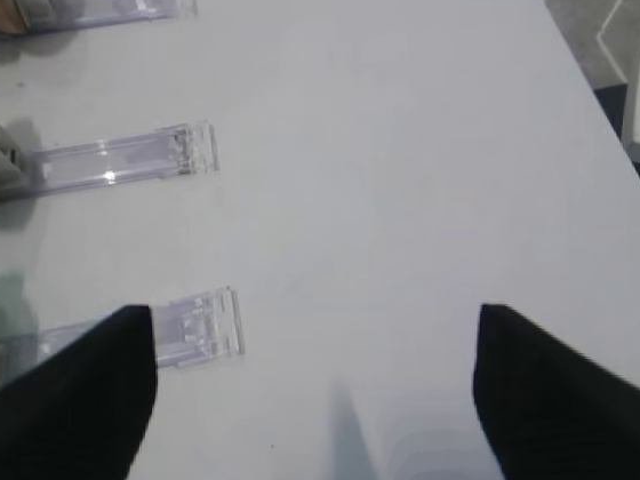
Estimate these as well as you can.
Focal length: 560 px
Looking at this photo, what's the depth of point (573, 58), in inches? Roughly 16.3 in.
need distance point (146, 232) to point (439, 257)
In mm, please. Around 181 mm, point to point.
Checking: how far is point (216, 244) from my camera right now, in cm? Approximately 34.3 cm.
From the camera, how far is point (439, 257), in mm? It's roughly 341 mm from the lens.
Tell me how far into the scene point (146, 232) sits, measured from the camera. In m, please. It's 0.346 m away.
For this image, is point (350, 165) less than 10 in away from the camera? No.
